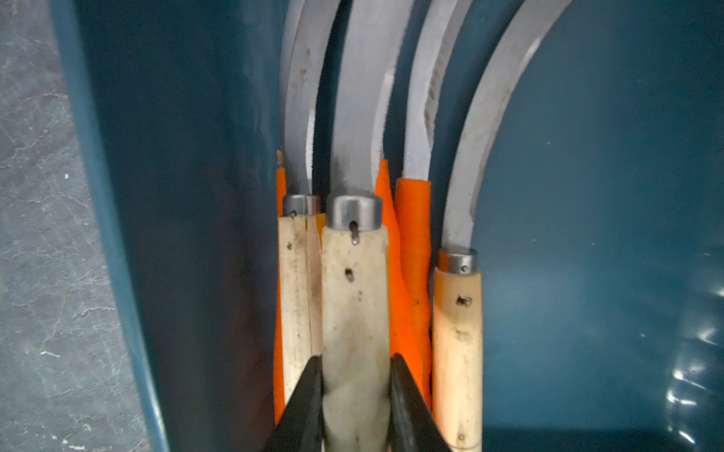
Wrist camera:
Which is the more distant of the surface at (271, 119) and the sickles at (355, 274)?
The surface at (271, 119).

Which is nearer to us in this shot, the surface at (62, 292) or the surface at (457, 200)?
The surface at (457, 200).

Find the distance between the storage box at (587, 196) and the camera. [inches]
4.6 in.

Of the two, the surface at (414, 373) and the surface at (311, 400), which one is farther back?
The surface at (414, 373).

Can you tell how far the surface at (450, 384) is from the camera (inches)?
4.5 in.

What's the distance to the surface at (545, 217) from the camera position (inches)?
4.7 in.

